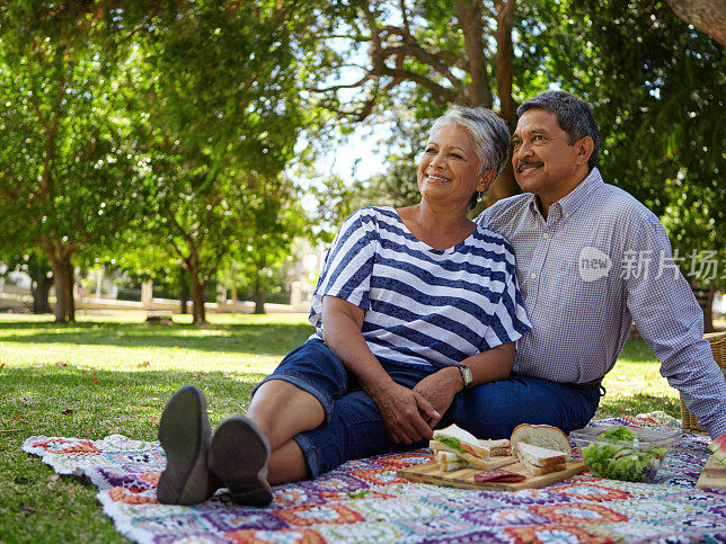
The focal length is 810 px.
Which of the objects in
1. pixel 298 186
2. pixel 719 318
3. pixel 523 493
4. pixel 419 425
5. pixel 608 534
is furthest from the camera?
pixel 719 318

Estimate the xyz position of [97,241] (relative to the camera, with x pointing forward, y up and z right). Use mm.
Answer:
(24533, 921, -8014)

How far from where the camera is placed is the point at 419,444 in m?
4.02

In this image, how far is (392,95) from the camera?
59.3ft

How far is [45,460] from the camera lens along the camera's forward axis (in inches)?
137

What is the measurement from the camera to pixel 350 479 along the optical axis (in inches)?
132

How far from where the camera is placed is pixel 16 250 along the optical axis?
2543 centimetres

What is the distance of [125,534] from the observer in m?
2.46

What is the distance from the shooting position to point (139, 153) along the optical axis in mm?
22382

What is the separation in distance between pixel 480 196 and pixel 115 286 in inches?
2476

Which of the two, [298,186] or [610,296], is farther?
[298,186]

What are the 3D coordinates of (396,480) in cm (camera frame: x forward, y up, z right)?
(336, -87, 14)

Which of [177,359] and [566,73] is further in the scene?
[566,73]

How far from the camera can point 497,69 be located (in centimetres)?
1250

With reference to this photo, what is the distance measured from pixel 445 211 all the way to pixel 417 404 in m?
1.07

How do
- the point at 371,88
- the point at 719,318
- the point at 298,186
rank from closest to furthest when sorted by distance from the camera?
1. the point at 371,88
2. the point at 298,186
3. the point at 719,318

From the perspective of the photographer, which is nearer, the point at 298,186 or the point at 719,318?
the point at 298,186

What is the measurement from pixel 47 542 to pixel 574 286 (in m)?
2.81

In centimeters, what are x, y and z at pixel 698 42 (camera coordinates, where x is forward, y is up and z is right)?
(1390, 400, 583)

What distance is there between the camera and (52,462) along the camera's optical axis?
3.41 meters

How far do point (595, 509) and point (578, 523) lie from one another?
0.23m

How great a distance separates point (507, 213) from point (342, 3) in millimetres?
9408

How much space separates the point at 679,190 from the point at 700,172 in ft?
13.3
